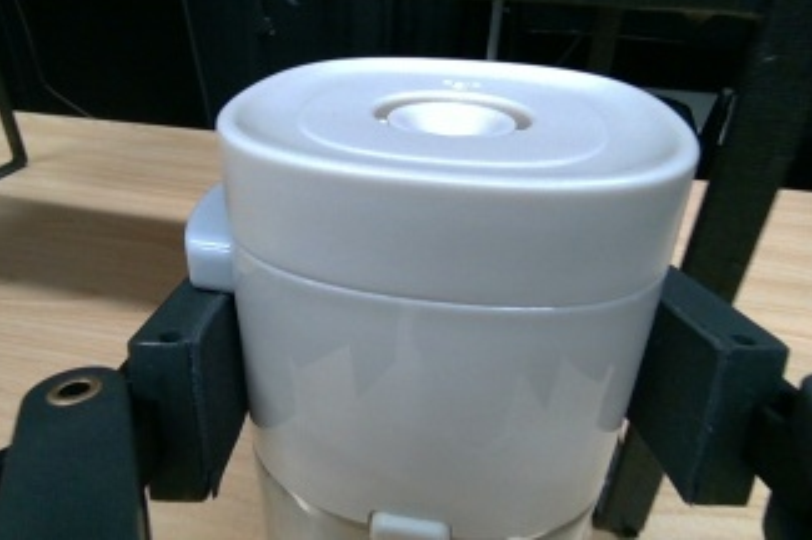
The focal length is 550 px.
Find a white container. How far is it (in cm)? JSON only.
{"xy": [453, 303], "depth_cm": 6.0}
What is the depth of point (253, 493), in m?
0.194
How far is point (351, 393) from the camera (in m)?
0.068
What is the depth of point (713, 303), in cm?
7.9
